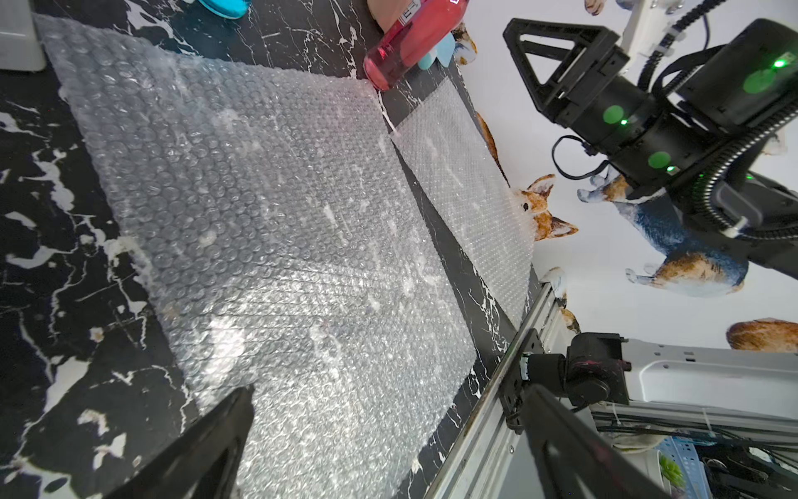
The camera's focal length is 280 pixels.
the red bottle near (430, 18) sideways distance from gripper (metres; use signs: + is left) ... -0.048
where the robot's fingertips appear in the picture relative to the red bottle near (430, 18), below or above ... below
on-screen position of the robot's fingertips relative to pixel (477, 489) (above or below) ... above
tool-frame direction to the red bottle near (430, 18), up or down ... up
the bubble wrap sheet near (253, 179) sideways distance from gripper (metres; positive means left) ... 0.117
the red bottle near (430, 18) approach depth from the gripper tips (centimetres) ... 33.6
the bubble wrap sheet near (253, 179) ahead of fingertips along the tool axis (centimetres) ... 17.7
